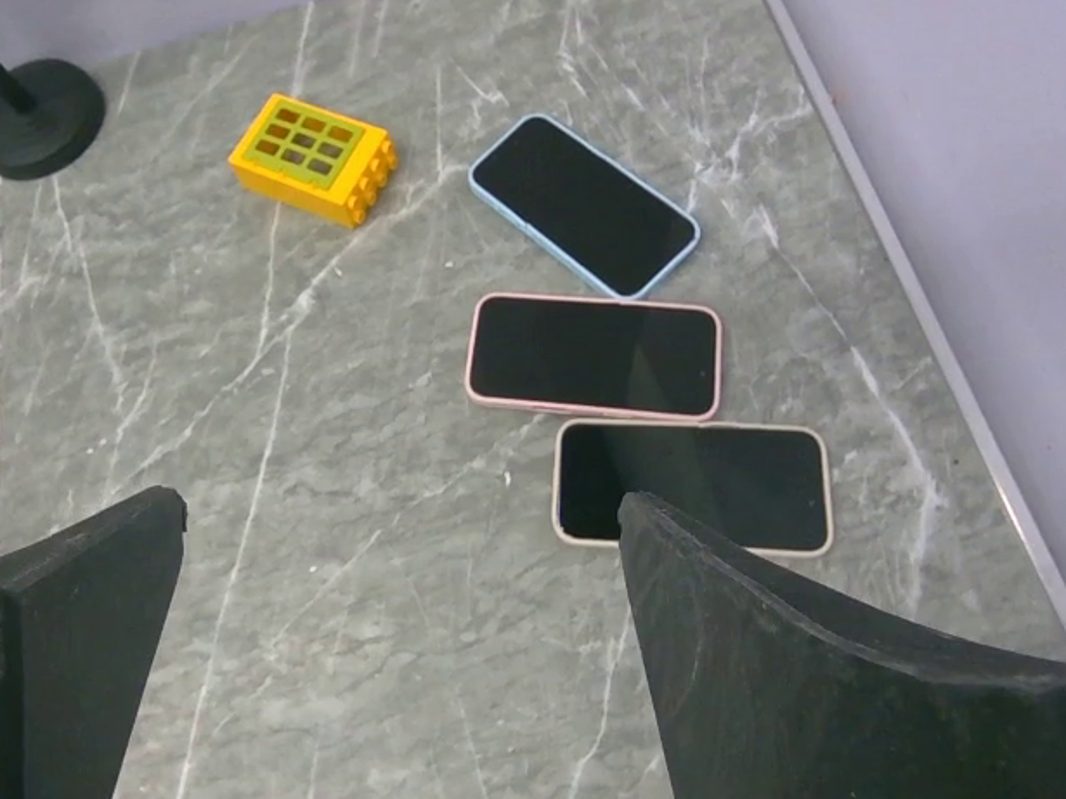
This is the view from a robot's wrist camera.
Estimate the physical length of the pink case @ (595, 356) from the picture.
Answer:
about 15 cm
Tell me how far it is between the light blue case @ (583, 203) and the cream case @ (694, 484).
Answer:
about 20 cm
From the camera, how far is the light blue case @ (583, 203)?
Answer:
about 50 cm
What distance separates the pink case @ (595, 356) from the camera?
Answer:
about 46 cm
